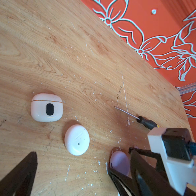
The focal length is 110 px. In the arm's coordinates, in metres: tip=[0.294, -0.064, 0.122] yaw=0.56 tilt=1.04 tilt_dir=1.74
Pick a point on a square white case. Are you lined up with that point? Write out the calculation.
Square white case: at (46, 107)
Going straight down, the gripper lands at: (44, 155)
Offset right in the picture ≈ -0.013 m
Offset up in the picture ≈ 0.066 m
Picture right, in the arm's axes = (cos(yaw), sin(yaw)) = (cos(0.56), sin(0.56)) = (0.847, 0.531)
Picture up, in the arm's axes = (-sin(yaw), cos(yaw)) = (-0.531, 0.847)
Move = offset right · picture right + offset up · picture up = -0.013 · (0.847, 0.531) + 0.066 · (-0.531, 0.847) = (-0.046, 0.049) m
New position = tip + move = (0.294, -0.064) + (-0.046, 0.049) = (0.248, -0.015) m
Distance to move = √((-0.046)² + 0.049²) = 0.067 m
Lined up (within 0.02 m)? 0.067 ≥ 0.02, so no
